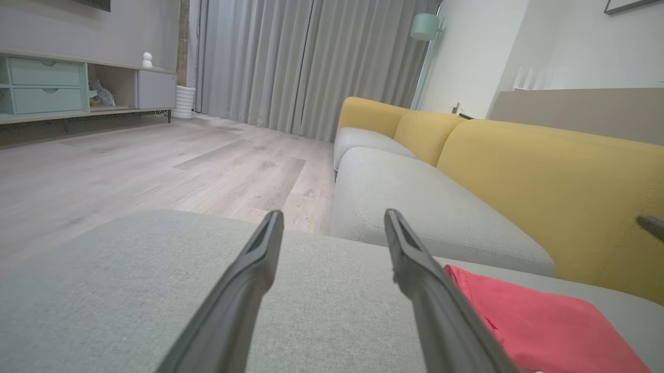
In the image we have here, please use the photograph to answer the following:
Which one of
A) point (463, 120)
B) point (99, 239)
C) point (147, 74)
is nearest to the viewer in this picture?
point (99, 239)

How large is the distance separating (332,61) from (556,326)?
140.54 inches

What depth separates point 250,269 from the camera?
7.5 cm

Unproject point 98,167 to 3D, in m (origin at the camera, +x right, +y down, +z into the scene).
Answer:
(-1.204, -0.154, 1.268)

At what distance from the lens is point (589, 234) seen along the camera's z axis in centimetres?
62.0

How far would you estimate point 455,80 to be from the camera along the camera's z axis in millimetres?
2255

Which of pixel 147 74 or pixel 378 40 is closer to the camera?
pixel 147 74

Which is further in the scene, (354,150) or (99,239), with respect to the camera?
(354,150)

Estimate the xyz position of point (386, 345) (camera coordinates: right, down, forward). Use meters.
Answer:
(0.051, 0.136, 0.230)

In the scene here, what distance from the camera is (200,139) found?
2.22m

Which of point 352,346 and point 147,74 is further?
point 147,74

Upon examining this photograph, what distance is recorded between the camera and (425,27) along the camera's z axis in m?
2.64

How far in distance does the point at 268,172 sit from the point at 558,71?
189.8cm

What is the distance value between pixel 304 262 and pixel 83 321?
21.3 cm

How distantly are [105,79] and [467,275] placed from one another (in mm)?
2786

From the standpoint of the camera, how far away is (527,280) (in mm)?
422

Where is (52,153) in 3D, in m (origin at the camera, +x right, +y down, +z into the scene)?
(-1.499, -0.235, 1.285)

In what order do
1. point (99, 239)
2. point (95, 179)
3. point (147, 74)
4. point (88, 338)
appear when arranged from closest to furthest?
1. point (88, 338)
2. point (99, 239)
3. point (95, 179)
4. point (147, 74)

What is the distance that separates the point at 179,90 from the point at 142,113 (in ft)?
1.51

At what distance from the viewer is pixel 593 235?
24.09 inches

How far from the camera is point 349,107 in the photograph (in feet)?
8.96

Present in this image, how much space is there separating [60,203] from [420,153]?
77.06 inches

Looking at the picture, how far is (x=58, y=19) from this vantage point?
4.939 ft
